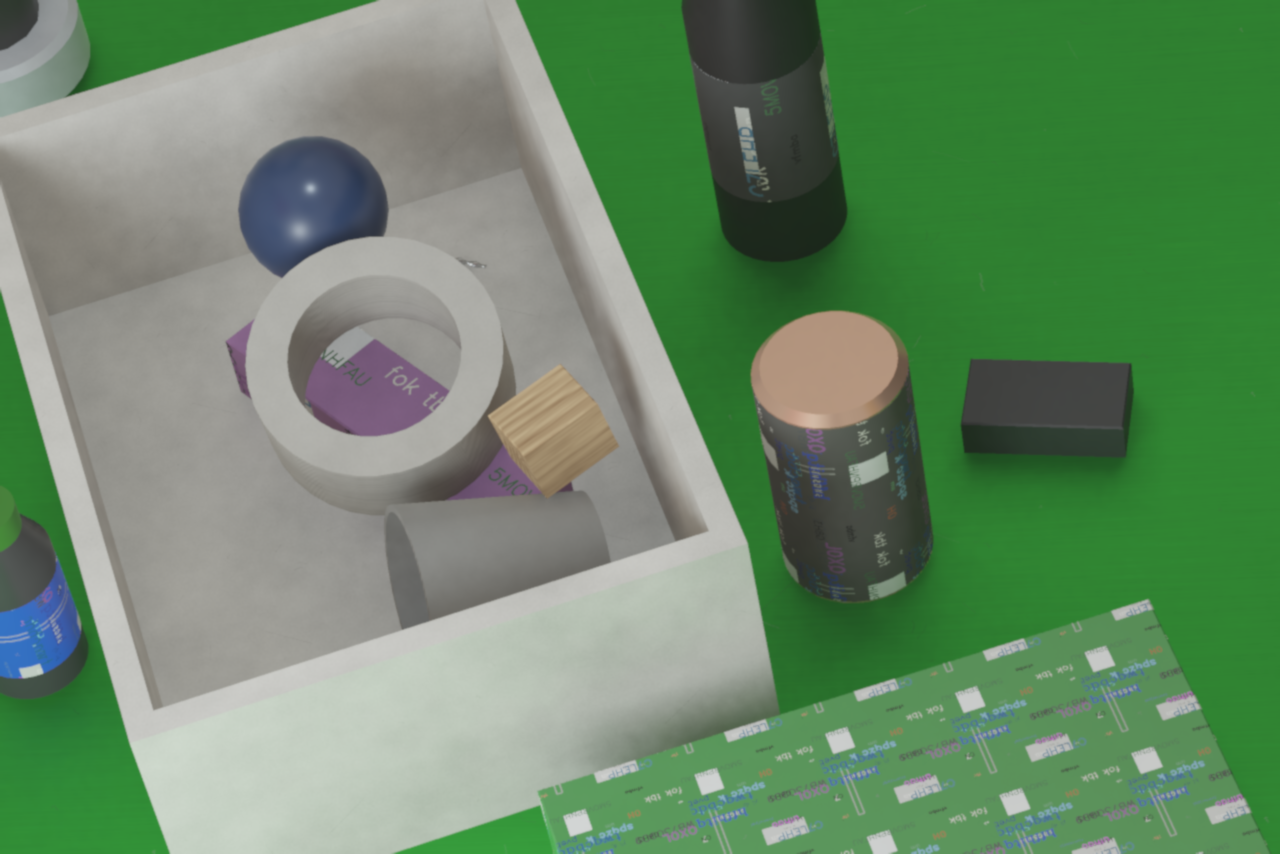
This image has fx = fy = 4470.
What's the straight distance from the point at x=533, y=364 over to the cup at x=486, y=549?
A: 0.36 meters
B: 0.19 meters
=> B
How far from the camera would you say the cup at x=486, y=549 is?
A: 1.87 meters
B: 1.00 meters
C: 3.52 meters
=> A
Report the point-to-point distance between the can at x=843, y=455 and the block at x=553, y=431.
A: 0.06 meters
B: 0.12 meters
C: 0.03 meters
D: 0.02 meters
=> B
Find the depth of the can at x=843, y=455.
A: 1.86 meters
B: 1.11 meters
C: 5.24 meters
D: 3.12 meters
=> A
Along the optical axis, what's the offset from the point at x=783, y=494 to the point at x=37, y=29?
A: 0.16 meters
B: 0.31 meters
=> B
